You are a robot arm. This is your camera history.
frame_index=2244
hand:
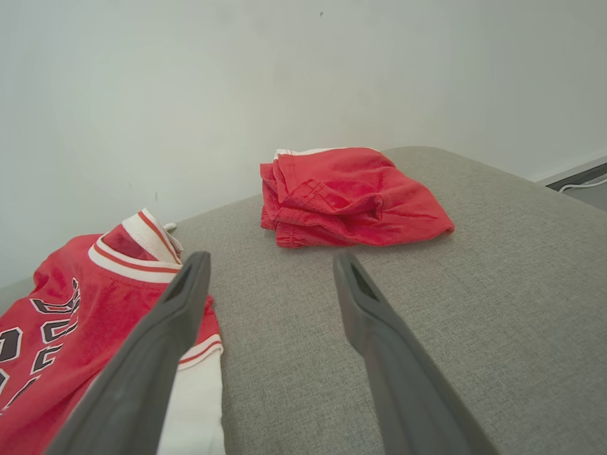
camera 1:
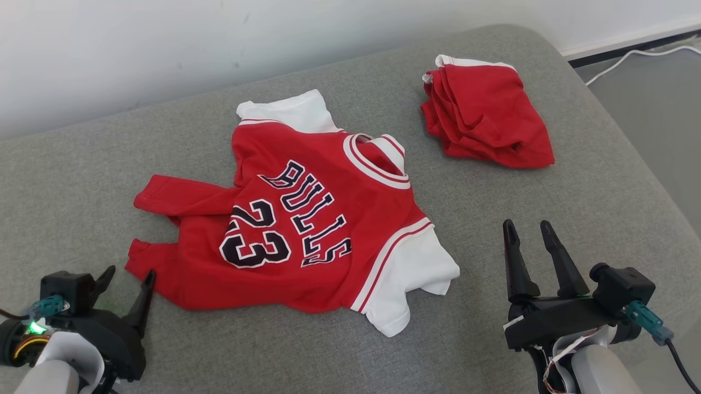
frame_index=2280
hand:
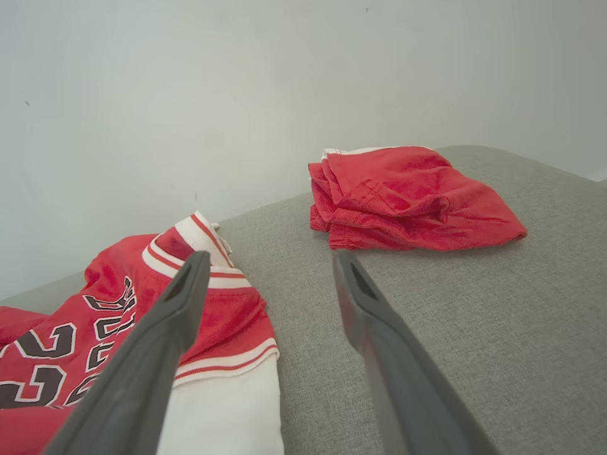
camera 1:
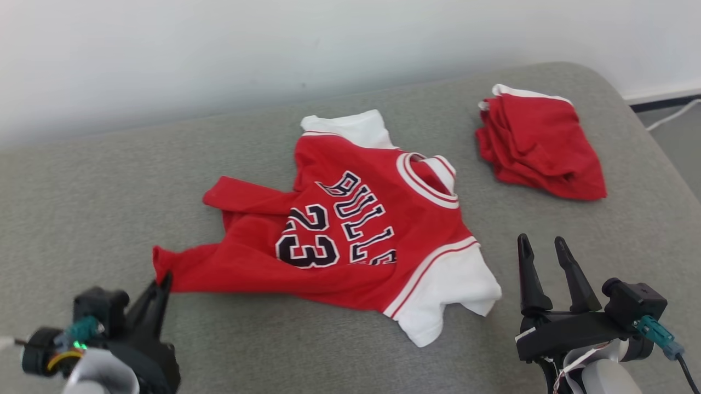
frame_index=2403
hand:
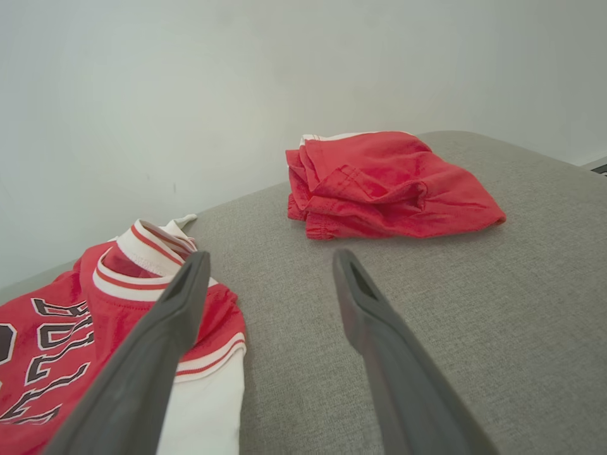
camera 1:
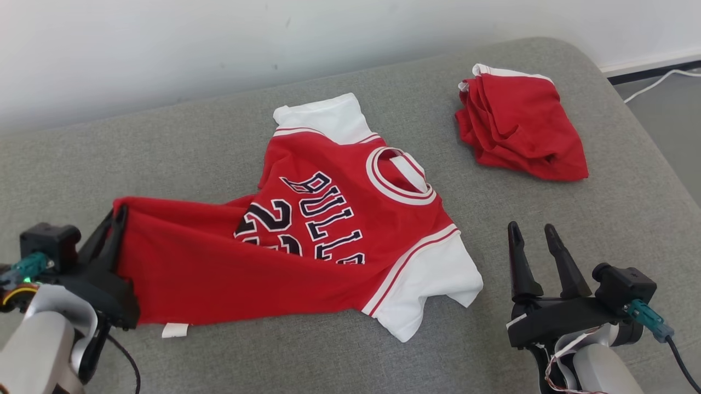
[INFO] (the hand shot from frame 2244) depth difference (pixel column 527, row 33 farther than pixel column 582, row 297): 37.9 cm
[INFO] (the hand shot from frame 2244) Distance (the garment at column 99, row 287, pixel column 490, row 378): 23.6 cm
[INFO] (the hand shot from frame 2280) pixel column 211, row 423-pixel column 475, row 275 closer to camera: Pixel column 211, row 423
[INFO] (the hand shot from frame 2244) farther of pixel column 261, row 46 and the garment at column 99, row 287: Pixel column 261, row 46
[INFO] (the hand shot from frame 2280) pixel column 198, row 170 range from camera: 52.9 cm
